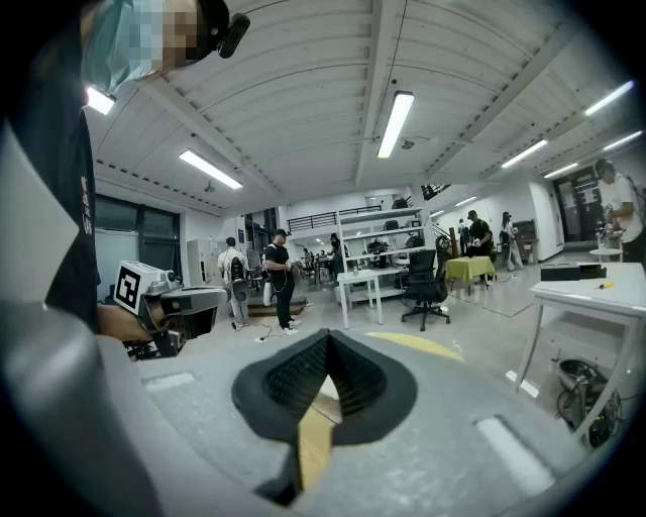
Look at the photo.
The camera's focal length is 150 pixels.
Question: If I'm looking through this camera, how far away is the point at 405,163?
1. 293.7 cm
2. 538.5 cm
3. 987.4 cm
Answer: 1

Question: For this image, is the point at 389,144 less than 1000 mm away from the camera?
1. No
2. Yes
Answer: 1

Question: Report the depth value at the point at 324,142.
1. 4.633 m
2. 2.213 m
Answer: 2

